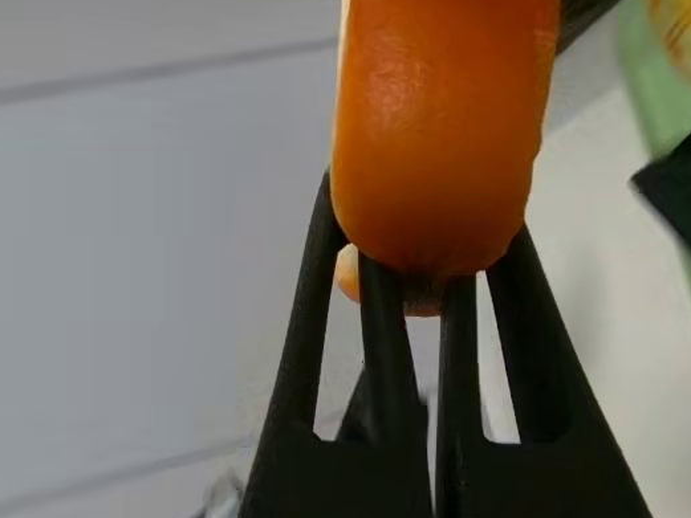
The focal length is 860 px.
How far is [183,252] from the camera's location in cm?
89.2

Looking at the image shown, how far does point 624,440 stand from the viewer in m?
0.670

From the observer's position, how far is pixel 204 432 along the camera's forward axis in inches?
34.41

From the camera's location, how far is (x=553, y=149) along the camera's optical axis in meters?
0.672

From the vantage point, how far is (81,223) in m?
0.865

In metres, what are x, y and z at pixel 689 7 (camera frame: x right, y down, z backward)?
(0.174, -0.128, -0.433)

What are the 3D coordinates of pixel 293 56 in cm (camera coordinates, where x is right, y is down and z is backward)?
(-5.9, -22.9, -95.7)

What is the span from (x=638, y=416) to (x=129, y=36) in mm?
551

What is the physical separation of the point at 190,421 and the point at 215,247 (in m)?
0.180

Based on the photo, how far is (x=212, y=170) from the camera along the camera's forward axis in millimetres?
913

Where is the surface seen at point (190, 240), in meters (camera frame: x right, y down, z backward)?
(-0.162, -0.020, -0.895)

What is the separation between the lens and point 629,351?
637 mm

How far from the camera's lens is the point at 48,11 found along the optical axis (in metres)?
0.708

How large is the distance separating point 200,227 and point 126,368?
16.3 centimetres

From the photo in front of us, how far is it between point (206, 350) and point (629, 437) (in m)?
0.423

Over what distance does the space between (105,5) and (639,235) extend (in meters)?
0.472

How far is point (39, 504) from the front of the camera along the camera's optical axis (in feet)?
2.693
